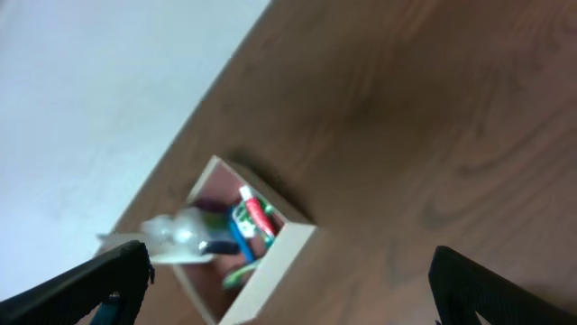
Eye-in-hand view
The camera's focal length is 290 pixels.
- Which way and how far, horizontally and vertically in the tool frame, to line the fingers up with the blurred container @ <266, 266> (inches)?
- left: 1.1 inches, then down: 9.1 inches
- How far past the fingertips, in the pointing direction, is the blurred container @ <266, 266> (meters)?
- 0.236 meters
